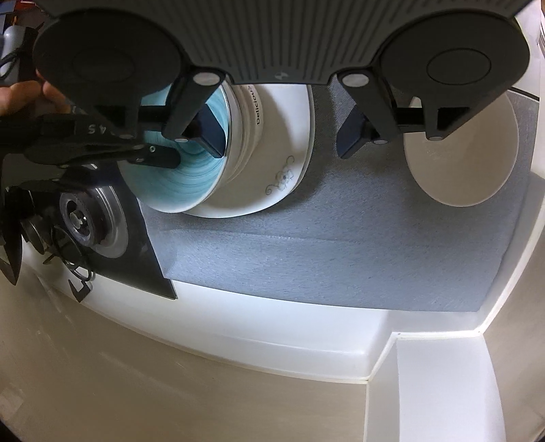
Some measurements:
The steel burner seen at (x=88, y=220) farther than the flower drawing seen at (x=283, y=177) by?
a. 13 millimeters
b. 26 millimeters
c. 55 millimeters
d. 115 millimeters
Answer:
d. 115 millimeters
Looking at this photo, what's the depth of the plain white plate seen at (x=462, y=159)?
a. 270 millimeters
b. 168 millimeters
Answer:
b. 168 millimeters
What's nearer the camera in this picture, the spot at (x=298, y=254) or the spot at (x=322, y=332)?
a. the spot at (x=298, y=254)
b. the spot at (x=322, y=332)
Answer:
a. the spot at (x=298, y=254)
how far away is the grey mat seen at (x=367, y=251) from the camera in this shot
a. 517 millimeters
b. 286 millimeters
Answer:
b. 286 millimeters
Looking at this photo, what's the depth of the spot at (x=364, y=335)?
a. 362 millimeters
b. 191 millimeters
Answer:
a. 362 millimeters
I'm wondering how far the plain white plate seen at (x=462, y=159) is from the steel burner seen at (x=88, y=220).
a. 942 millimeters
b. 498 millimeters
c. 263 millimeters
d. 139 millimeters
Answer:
b. 498 millimeters
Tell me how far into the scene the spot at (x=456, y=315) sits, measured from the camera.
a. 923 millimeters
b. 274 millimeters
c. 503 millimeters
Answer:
b. 274 millimeters
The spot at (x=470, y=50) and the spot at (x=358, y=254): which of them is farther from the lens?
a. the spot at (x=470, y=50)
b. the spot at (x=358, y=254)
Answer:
b. the spot at (x=358, y=254)
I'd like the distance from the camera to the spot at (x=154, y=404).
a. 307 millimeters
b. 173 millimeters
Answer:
a. 307 millimeters
